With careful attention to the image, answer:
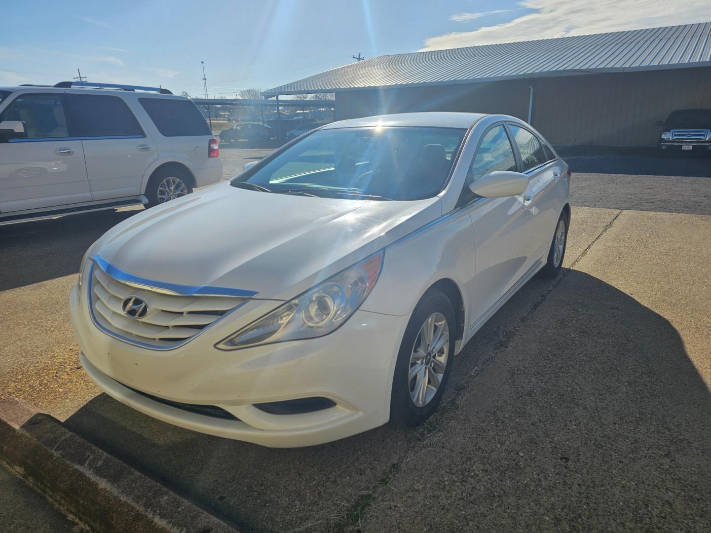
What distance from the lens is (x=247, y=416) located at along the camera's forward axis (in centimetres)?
199

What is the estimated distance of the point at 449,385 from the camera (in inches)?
118

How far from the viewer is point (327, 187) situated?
129 inches

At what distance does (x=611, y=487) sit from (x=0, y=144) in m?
7.01

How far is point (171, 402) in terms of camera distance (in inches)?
84.3

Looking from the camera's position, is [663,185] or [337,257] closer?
[337,257]

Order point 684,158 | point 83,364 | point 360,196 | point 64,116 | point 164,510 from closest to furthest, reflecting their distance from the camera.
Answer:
point 164,510 → point 83,364 → point 360,196 → point 64,116 → point 684,158

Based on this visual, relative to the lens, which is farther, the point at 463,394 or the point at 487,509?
the point at 463,394

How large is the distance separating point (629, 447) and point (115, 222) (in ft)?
24.8

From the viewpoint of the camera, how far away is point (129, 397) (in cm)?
223

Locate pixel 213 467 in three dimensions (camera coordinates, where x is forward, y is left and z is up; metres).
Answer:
(2.33, 0.68, -0.97)

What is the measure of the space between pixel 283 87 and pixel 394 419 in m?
27.6

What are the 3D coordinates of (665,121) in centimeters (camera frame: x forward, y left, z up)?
(1812, -1157, 541)

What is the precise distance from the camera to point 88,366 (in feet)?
8.12

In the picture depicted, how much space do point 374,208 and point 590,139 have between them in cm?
2191

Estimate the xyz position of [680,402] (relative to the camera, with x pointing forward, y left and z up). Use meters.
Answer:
(2.78, -1.86, -0.78)

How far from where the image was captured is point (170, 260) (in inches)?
90.0

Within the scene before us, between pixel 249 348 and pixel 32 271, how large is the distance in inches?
178

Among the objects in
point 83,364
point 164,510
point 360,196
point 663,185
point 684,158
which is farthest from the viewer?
point 684,158

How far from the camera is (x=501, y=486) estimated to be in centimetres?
216

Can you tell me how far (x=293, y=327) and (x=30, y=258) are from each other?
5.25 m

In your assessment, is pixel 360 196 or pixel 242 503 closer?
pixel 242 503

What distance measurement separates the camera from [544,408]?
8.96ft
